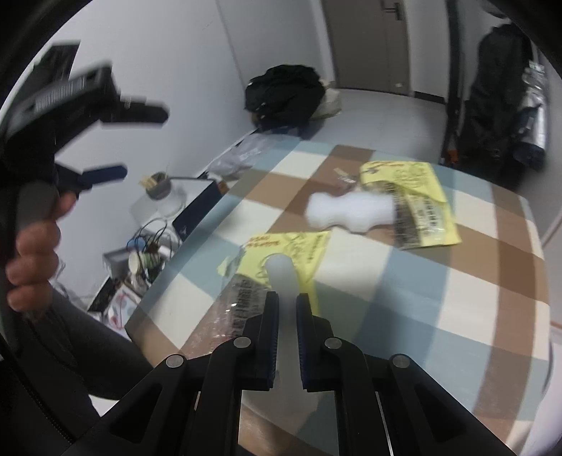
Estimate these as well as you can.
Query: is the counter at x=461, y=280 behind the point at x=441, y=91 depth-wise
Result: no
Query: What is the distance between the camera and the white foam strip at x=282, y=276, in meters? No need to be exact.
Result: roughly 0.13 meters
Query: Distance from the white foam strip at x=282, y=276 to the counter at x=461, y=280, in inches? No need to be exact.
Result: roughly 6 inches
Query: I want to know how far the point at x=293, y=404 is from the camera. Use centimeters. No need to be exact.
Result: roughly 12 centimeters
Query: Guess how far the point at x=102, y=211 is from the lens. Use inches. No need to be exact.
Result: roughly 27 inches
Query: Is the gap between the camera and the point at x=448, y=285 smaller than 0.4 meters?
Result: yes
